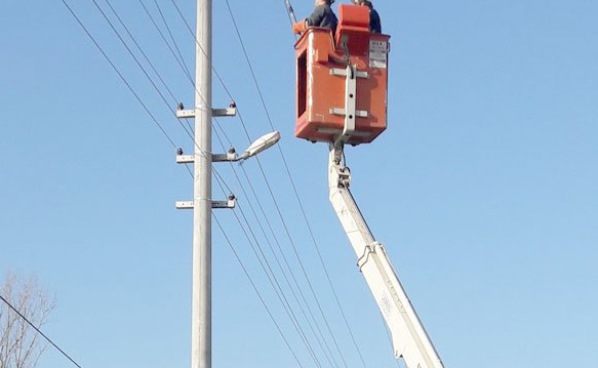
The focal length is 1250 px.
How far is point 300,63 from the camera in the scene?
14.5 metres

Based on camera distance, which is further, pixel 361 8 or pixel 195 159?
pixel 195 159

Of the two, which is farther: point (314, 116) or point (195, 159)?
point (195, 159)

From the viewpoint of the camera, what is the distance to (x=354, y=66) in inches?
554

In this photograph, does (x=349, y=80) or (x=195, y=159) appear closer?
(x=349, y=80)

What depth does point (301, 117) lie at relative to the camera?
14296mm

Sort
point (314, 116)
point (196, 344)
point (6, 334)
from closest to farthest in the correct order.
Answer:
point (314, 116), point (196, 344), point (6, 334)

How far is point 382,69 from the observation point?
14.2 meters

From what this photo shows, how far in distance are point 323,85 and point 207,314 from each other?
246 inches

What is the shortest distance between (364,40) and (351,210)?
1931mm

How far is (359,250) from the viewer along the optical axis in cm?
1405

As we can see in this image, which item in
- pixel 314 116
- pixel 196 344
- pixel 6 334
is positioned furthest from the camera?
pixel 6 334

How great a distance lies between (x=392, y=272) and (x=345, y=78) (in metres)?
2.26

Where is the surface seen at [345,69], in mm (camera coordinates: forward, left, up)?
(14090, -519, 1291)

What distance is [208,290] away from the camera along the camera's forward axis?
19248 millimetres

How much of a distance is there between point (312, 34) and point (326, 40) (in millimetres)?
178

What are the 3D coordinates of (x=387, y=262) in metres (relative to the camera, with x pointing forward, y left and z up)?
(13.66, -0.96, -0.86)

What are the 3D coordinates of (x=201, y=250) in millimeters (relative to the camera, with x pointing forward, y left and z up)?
(19371, 1501, -1028)

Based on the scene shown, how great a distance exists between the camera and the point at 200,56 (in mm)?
20297

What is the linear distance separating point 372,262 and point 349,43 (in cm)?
249

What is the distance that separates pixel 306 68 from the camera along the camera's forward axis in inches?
574

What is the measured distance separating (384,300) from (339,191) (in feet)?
4.83

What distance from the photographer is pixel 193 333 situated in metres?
19.1
